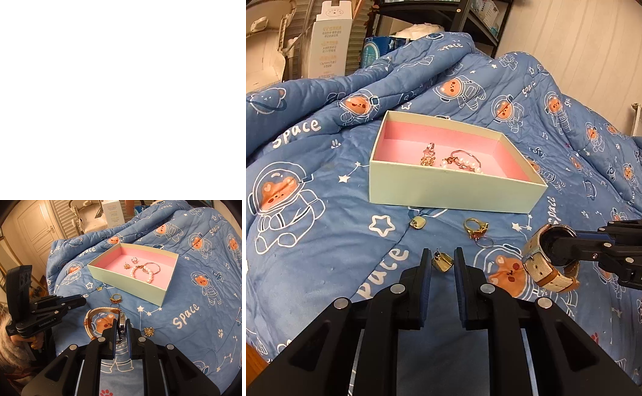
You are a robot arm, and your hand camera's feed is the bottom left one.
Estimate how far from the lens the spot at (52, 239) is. Around 130.9 centimetres.
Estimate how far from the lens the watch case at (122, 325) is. Around 10.6 centimetres.
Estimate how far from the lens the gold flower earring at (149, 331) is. Around 14.7 centimetres.
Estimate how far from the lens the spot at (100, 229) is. Around 94.2 centimetres.
